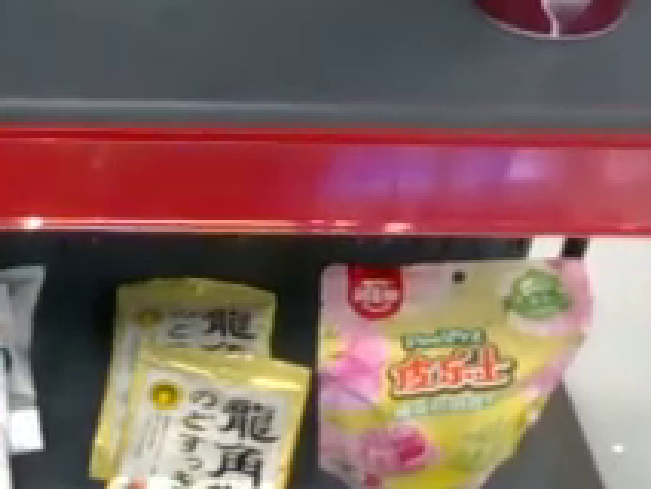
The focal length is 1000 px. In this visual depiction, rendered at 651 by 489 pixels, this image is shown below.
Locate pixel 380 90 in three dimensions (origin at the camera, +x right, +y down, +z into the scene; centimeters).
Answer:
(2.0, -6.0, 39.4)

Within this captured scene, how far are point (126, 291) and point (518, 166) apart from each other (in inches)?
20.30

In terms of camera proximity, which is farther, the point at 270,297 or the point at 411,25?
the point at 270,297

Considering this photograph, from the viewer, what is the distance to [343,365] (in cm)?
67.9

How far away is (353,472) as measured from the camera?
765 millimetres

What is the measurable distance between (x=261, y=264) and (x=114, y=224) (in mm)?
494

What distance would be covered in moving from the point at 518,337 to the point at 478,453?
132mm

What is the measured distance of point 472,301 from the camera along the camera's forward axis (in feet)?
2.16

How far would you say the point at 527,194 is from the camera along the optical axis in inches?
15.81

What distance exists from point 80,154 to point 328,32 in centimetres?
12.1

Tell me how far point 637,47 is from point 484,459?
0.42m

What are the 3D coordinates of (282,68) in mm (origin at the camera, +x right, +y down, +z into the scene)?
(-18, -70, 401)

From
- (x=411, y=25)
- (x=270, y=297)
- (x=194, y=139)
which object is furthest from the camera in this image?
(x=270, y=297)

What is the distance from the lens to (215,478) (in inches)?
29.06

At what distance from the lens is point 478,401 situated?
711 mm

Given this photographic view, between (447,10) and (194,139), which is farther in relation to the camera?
(447,10)

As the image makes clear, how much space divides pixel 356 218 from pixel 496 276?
0.29m

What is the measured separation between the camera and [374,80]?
15.72 inches

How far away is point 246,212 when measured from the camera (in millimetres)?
389

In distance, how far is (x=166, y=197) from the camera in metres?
0.38

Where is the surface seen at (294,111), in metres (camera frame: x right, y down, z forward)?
(-0.013, -0.050, 0.382)

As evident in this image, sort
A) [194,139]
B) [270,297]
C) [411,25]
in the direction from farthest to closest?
[270,297], [411,25], [194,139]
